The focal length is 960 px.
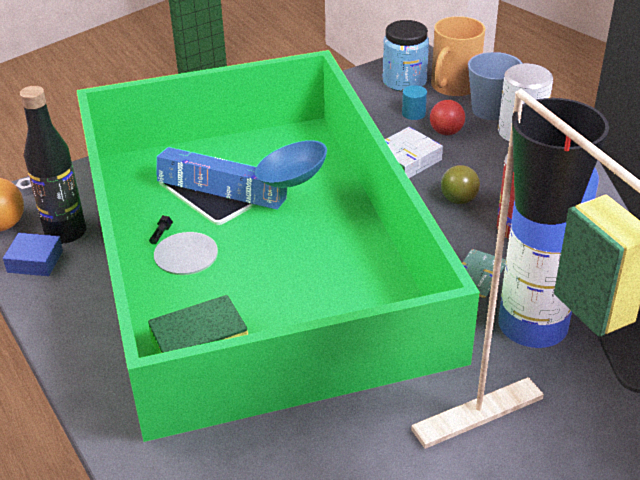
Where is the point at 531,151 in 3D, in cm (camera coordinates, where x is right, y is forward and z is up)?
(18.0, 81.4, 7.5)

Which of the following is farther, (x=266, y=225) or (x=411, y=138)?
(x=411, y=138)

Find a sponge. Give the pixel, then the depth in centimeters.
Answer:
(600, 265), 73.9 centimeters

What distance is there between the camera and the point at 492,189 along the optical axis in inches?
56.81

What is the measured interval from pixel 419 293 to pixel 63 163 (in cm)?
50.8

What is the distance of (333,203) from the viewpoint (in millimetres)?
1419

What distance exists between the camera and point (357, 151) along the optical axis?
1.44 metres

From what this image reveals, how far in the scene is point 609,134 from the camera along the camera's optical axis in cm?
131.3

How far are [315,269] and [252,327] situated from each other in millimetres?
136

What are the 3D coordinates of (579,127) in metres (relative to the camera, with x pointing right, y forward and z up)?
(0.233, 0.861, 0.101)

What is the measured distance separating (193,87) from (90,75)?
2176 millimetres

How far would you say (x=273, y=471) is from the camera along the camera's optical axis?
1.05m

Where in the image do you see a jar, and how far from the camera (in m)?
[405, 54], 1.614 m

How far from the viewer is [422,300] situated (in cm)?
108.4

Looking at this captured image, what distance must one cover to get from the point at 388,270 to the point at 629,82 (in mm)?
396

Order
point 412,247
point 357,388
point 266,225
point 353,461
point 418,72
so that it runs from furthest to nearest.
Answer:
point 418,72
point 266,225
point 412,247
point 357,388
point 353,461

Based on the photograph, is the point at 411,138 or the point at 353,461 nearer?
the point at 353,461

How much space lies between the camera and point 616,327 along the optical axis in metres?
0.77

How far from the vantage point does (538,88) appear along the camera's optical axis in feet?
4.80
